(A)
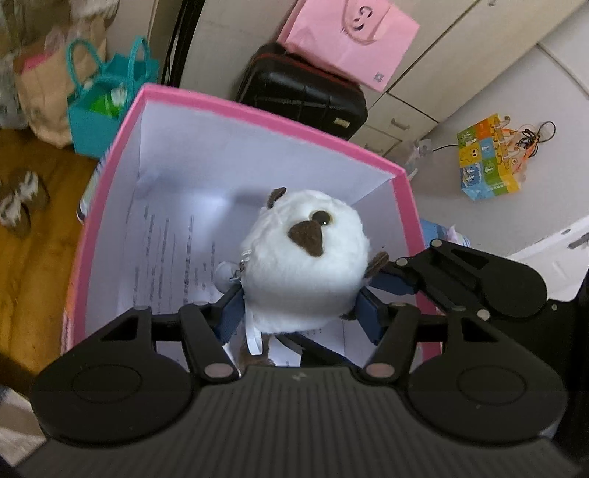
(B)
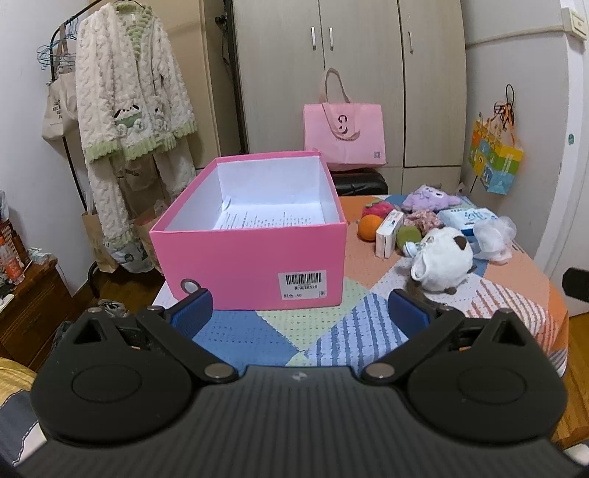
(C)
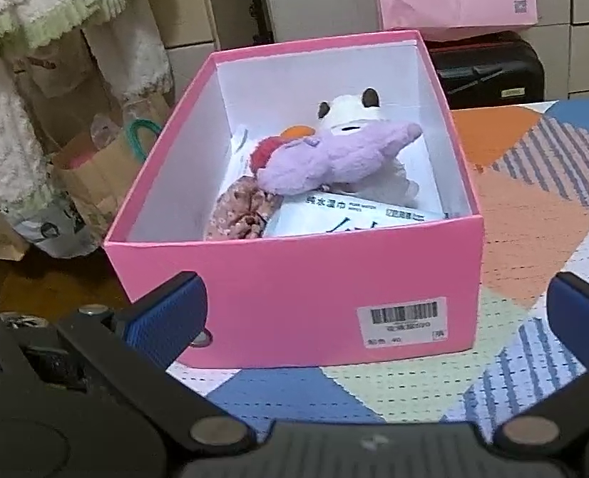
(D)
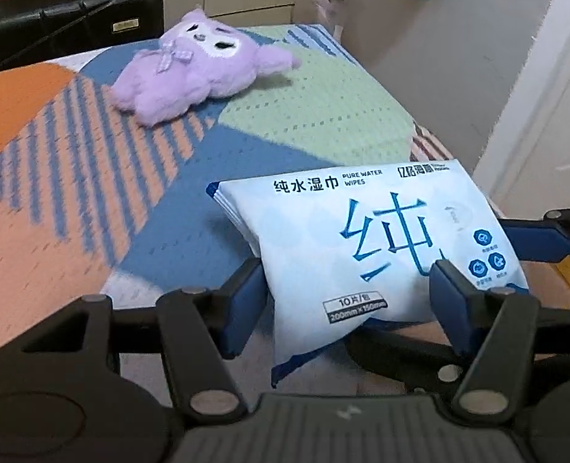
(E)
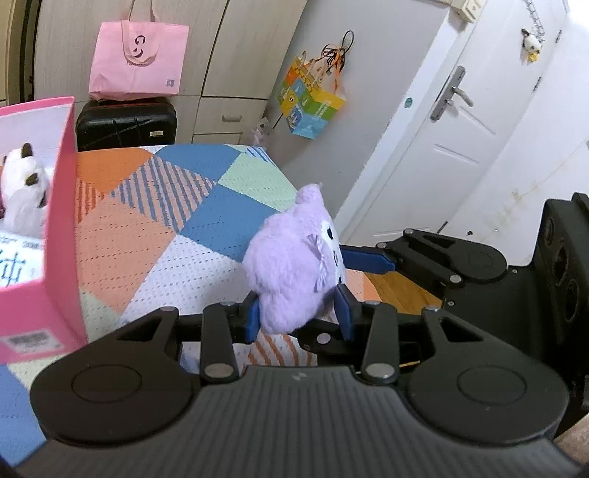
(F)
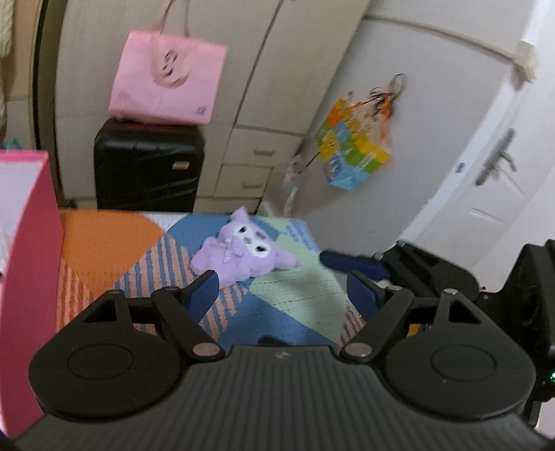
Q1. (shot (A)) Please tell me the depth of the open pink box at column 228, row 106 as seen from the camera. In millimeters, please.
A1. 149

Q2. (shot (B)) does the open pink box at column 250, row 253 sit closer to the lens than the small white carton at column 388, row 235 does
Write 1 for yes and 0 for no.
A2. 1

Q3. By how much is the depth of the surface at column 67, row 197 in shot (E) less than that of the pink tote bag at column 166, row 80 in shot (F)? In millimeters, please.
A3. 403

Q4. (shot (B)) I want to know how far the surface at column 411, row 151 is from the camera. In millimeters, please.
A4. 1160

